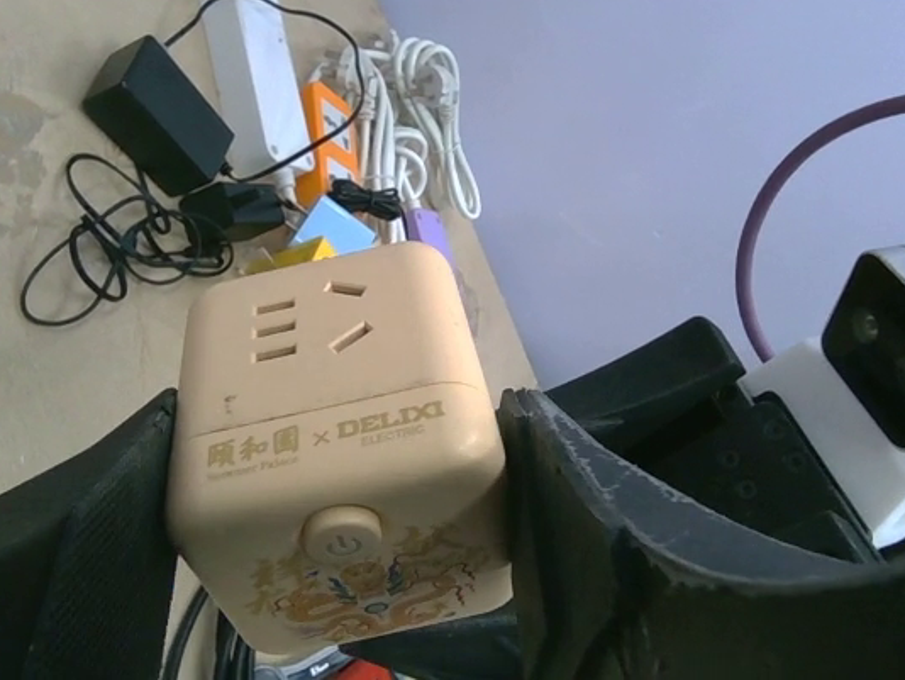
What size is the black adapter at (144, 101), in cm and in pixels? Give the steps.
True size ≈ 7.9 cm
Edge pixels: (106, 61), (216, 176)
Size in the image = √((216 - 106)² + (176 - 61)²) = 159 px
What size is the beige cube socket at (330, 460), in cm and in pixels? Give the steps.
True size ≈ 7.0 cm
Edge pixels: (287, 269), (370, 636)
Size in the image = √((370 - 287)² + (636 - 269)²) = 376 px
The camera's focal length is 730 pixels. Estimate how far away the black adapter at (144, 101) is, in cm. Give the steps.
Distance from the camera = focal length · true size / size in the image = 730 · 7.9 / 159 = 36.3 cm
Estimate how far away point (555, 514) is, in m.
0.107
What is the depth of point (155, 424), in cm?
12.4
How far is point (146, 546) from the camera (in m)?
0.117
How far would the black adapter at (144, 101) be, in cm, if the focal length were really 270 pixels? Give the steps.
Distance from the camera = focal length · true size / size in the image = 270 · 7.9 / 159 = 13.4 cm
